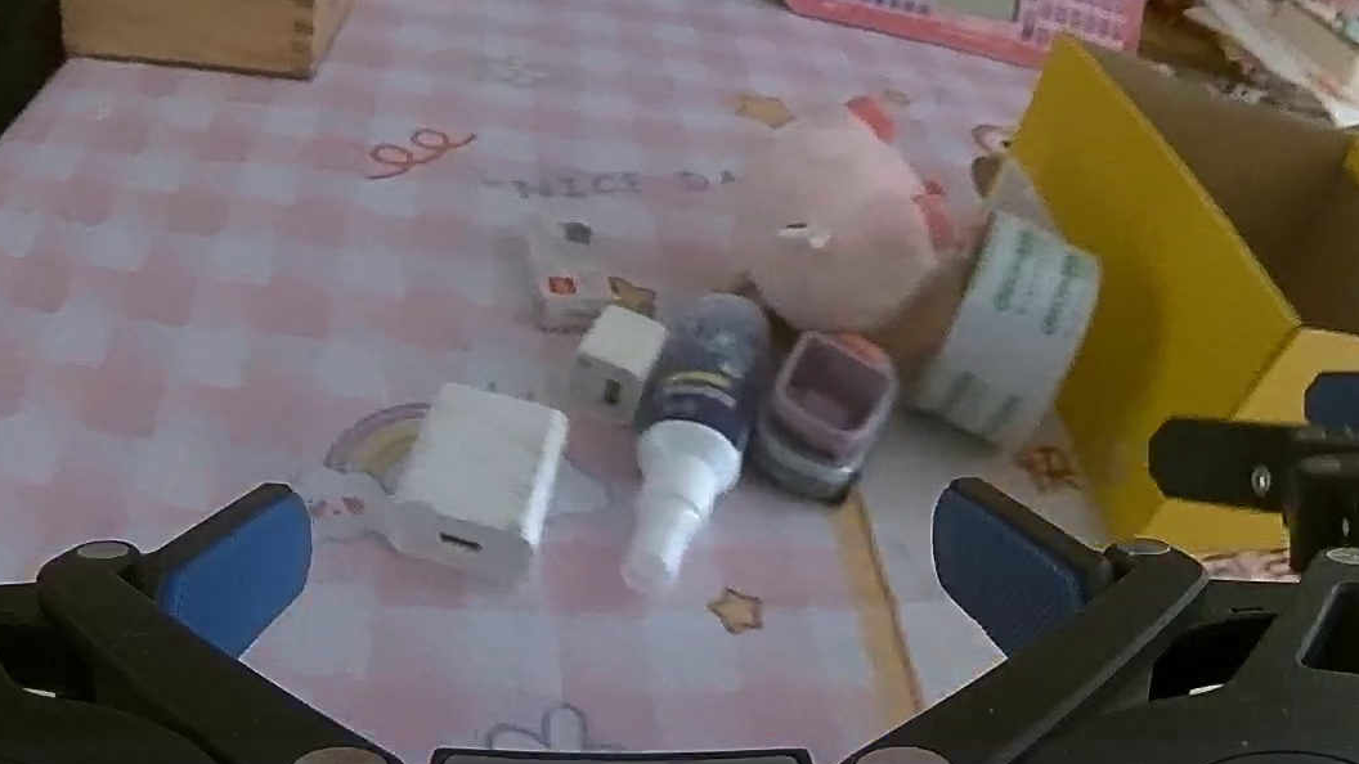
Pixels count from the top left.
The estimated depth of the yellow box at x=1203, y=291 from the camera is 30.3 centimeters.
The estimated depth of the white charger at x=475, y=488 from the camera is 26.8 centimeters.
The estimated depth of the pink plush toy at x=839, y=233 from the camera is 31.8 centimeters.
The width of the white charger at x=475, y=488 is 4.3 centimeters.
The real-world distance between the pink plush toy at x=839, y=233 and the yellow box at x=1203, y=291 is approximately 13.9 centimeters.
